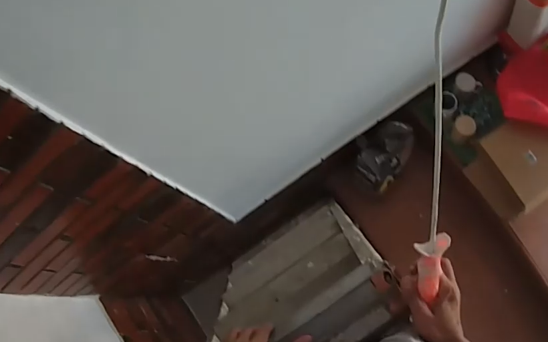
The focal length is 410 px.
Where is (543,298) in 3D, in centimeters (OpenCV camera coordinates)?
(101.0, 44.3, 123.7)

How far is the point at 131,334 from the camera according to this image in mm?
1228

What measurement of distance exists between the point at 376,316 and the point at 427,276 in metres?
0.100

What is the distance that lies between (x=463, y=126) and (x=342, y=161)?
18.33 inches

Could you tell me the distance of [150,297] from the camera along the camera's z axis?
4.960ft

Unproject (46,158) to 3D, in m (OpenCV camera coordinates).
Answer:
(-0.374, -0.032, 0.603)

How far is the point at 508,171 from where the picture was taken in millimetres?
1131

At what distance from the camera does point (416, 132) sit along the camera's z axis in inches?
57.04

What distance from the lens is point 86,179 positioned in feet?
2.372

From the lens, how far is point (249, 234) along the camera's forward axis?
1826 mm

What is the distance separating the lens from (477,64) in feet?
4.670

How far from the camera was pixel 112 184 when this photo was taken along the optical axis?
2.611 ft

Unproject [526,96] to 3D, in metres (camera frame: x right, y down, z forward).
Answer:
(0.817, -0.271, 1.149)

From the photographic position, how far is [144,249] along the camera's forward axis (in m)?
1.155
